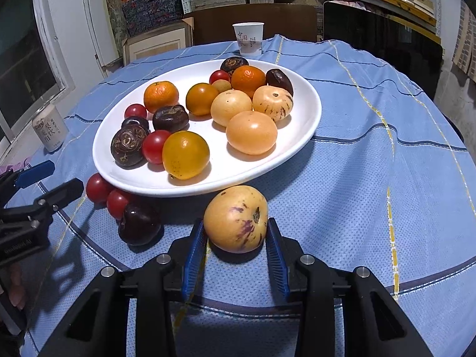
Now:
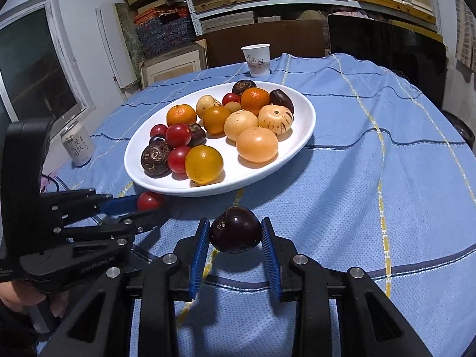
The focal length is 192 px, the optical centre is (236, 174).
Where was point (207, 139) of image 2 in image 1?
[190, 123]
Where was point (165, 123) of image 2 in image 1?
[141, 102]
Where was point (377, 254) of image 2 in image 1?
[386, 269]
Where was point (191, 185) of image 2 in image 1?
[169, 181]
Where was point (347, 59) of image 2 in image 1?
[343, 46]
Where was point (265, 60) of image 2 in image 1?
[258, 38]
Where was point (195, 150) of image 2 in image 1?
[176, 137]
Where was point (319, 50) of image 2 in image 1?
[311, 36]
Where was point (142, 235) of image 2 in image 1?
[113, 241]
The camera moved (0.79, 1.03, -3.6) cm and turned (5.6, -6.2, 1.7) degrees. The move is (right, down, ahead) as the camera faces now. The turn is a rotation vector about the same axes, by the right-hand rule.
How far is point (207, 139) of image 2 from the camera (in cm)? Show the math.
Same point in image 1: (190, 123)
Lens distortion: small
Without the rotation = (190, 123) rotated by (-5.6, 6.2, -1.7) degrees = (211, 144)
Shift in y = 144 - 139 = 5 px, too small to triangulate
Depth ≈ 25.7 cm
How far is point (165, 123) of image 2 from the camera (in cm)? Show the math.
Same point in image 1: (141, 102)
Lens distortion: too large to triangulate
Depth ≈ 30.7 cm
